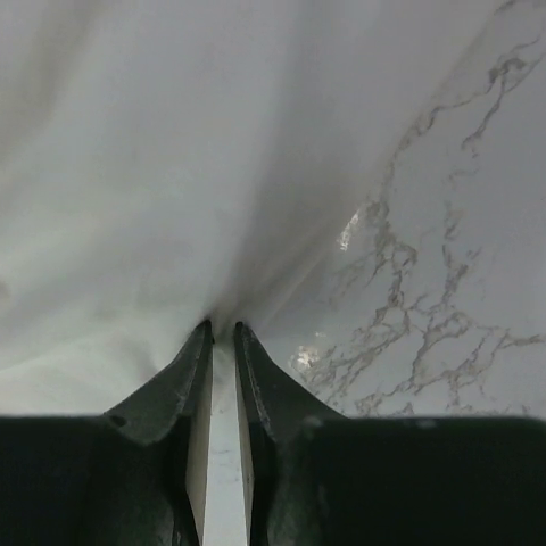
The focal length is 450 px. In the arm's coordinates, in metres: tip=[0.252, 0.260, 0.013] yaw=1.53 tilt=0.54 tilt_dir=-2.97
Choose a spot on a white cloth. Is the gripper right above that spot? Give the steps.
White cloth: at (100, 175)
Going straight down, the gripper lands at: (224, 331)
Offset right in the image ≈ -0.038 m
Offset up in the image ≈ 0.052 m
Image right, in the arm's axes = (cos(yaw), sin(yaw)) = (cos(1.53), sin(1.53)) = (0.041, 0.999)
Image up, in the arm's axes = (-sin(yaw), cos(yaw)) = (-0.999, 0.041)
Move = offset right × image right + offset up × image up = -0.038 × (0.041, 0.999) + 0.052 × (-0.999, 0.041) = (-0.054, -0.036) m
New position = tip + move = (0.252, 0.260) + (-0.054, -0.036) = (0.198, 0.224) m
Distance to move = √((-0.054)² + (-0.036)²) = 0.065 m
Lined up (within 0.02 m)? 0.065 ≥ 0.02, so no
